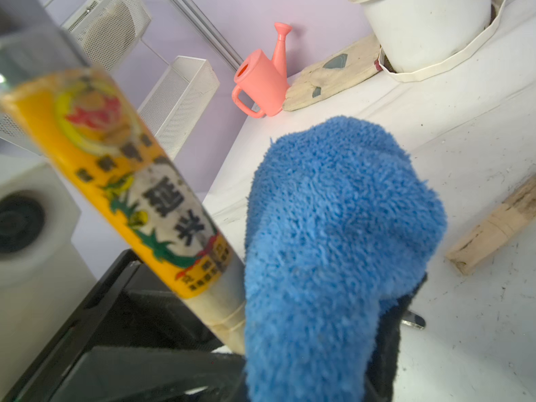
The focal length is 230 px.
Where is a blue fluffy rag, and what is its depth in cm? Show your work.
Pixel: (348, 221)
Opposite edges: (246, 259), (429, 259)
Size in the image = 429 - 246 = 183 px
Real size ~ 5.2 cm
Distance from the camera = focal length * real size / size in the image = 230 * 5.2 / 183 = 6.5 cm
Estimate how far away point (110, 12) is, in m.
0.406
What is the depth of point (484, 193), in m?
0.223
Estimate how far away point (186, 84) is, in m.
0.576
